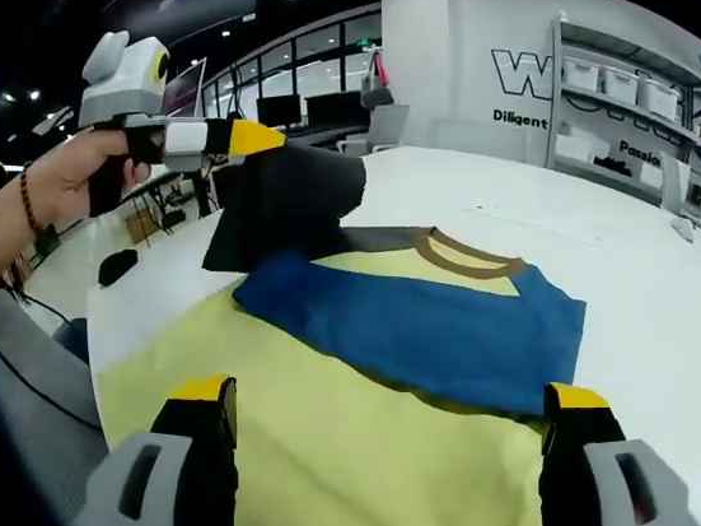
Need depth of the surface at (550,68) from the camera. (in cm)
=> 140.1 centimeters
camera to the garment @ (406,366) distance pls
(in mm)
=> 176 millimeters
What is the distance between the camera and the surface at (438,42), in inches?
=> 67.9 inches
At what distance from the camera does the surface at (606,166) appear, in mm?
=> 1164 millimeters
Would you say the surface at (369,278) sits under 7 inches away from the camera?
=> no
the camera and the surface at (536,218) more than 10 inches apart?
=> yes
